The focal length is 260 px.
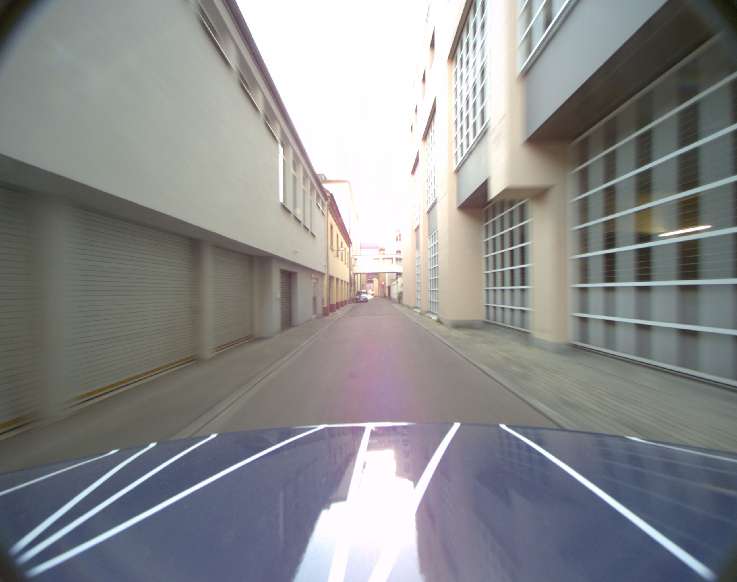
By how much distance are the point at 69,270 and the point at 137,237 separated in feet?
3.85

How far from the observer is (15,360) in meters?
2.85

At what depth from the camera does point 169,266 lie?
4.96 meters

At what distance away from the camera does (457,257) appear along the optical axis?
9.88 meters

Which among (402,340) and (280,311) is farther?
(280,311)

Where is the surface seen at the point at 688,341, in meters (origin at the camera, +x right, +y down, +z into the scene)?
(4.23, 0.63, 3.44)

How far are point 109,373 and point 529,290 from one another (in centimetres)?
879

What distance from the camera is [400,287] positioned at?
1202 inches

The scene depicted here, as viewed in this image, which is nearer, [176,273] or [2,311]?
[2,311]

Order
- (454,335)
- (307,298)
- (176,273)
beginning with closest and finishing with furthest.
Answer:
(176,273)
(454,335)
(307,298)

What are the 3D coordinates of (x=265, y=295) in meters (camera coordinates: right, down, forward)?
(-3.36, 0.05, 8.31)

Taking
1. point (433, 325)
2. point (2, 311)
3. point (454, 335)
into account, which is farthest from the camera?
point (433, 325)

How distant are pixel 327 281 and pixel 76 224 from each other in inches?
536

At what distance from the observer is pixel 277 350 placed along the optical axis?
7.24 metres

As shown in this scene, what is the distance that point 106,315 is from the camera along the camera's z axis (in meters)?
3.78

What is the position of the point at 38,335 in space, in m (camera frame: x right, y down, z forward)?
(-3.73, 0.47, 2.91)

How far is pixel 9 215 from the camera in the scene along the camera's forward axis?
108 inches

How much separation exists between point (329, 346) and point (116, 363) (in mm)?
4709

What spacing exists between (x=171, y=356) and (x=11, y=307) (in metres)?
2.49

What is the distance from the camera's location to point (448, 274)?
9.92 meters

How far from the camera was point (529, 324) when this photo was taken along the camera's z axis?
6939 millimetres

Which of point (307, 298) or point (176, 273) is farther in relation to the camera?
point (307, 298)

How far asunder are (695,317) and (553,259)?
2395 millimetres
